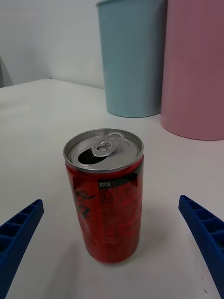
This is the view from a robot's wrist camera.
3.4cm wide hole, the aluminum can at (105,198) pass or not
Yes or no?
Answer: no
From the image, estimate how long the aluminum can at (105,198) really is. A rough figure will do.
Answer: 11cm
what is distance of the aluminum can at (105,198) to the camera
A rough figure will do.
Answer: 11cm
